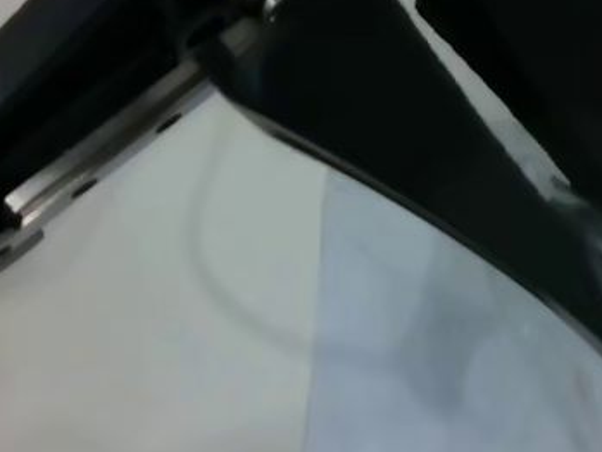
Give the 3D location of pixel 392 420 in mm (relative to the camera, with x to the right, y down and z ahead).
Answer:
(26, 56, 302)

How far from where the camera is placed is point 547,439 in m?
0.277

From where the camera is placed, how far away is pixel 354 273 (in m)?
0.323

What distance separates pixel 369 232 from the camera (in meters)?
0.324

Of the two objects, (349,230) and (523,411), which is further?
(349,230)

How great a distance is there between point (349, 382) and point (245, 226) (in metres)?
0.069

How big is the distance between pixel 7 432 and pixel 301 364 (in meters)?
0.120

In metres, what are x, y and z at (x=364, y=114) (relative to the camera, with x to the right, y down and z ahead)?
(0.008, -0.014, 0.135)

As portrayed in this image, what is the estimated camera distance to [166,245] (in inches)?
14.51

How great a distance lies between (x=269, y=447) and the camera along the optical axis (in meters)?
0.321

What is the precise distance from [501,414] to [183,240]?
0.133m

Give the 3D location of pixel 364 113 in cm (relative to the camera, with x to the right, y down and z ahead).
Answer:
(0.8, -1.5, 13.4)

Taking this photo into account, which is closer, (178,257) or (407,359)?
(407,359)

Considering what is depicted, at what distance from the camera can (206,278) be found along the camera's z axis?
0.355 metres

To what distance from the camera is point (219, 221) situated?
35.9 centimetres

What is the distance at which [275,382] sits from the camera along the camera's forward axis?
32.8 cm

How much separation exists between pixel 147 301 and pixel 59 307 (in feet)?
0.129

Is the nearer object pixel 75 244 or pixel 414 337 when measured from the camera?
pixel 414 337

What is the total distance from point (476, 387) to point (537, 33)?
165 mm

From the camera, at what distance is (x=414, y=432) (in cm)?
29.7

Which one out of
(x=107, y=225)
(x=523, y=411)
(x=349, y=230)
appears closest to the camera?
(x=523, y=411)

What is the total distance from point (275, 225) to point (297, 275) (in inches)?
0.81

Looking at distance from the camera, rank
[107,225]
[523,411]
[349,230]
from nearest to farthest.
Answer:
[523,411], [349,230], [107,225]
